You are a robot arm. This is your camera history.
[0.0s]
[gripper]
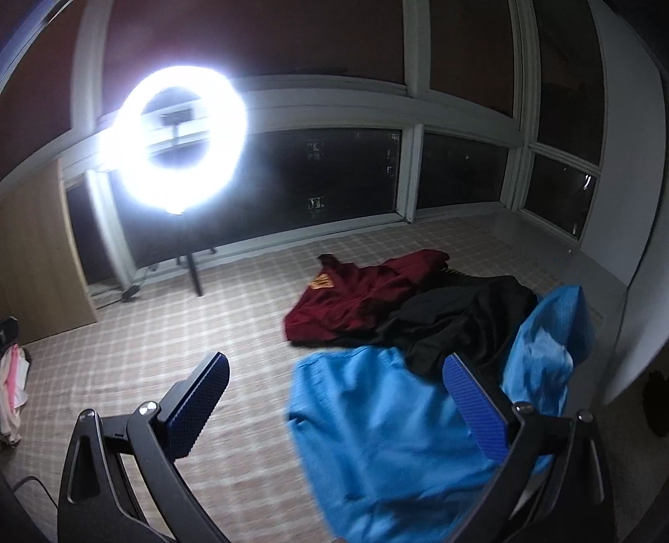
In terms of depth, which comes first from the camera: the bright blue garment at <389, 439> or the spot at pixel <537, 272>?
bright blue garment at <389, 439>
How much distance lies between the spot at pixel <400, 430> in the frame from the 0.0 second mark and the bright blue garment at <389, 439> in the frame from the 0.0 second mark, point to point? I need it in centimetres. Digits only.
1.7
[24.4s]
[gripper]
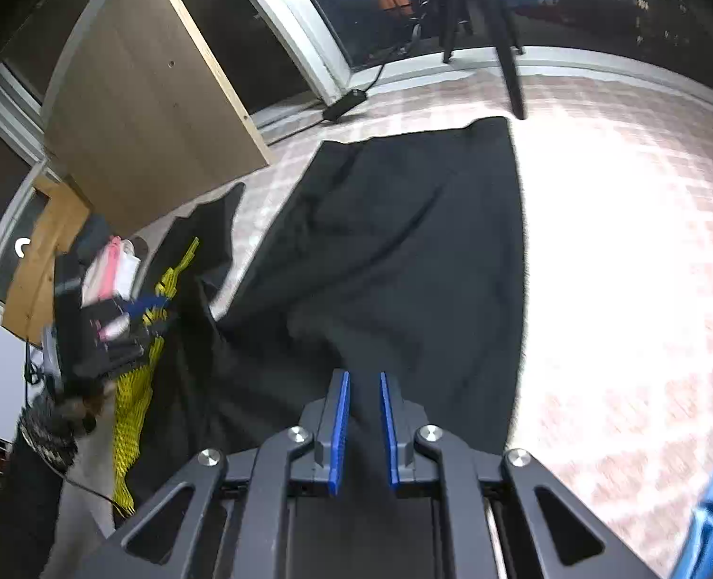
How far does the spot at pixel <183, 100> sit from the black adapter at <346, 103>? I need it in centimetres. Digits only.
22.3
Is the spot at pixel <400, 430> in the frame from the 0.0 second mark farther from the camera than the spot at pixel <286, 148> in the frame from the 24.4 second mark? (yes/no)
no
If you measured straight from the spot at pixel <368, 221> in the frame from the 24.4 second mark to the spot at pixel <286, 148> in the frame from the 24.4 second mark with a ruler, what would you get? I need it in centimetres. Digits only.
22.5
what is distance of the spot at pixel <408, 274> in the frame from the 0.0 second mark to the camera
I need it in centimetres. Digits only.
40.6
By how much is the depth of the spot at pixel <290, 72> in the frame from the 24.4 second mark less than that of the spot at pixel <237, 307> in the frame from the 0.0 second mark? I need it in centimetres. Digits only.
12.4
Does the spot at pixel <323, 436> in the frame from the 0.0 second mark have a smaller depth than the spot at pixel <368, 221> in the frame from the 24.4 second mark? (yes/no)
no
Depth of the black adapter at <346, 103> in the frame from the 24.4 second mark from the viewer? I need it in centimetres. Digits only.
32.1
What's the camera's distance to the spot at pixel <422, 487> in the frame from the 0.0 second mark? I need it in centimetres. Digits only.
19.0
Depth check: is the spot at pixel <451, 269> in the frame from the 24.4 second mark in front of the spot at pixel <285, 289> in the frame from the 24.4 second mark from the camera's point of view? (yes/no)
yes
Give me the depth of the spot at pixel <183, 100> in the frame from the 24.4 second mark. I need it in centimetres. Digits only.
28.2
